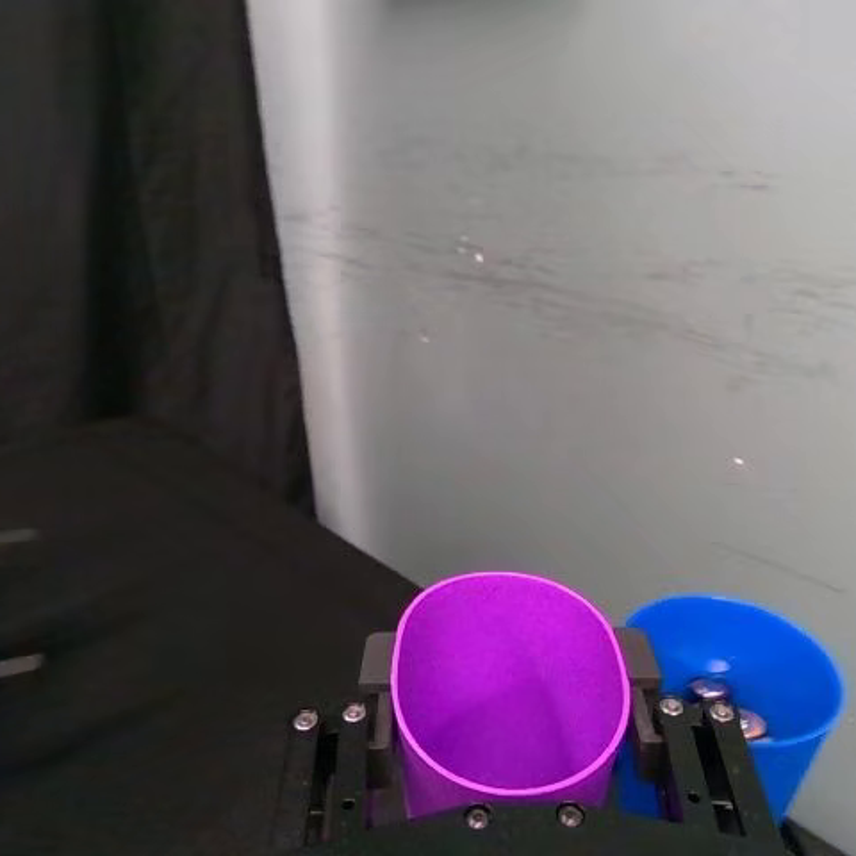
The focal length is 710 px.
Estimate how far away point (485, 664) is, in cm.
17.1
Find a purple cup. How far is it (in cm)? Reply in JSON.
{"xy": [509, 667], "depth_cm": 17.1}
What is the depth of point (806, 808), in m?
0.701
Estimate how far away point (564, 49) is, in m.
0.641
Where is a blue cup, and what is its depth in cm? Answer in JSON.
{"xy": [781, 676], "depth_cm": 22.3}
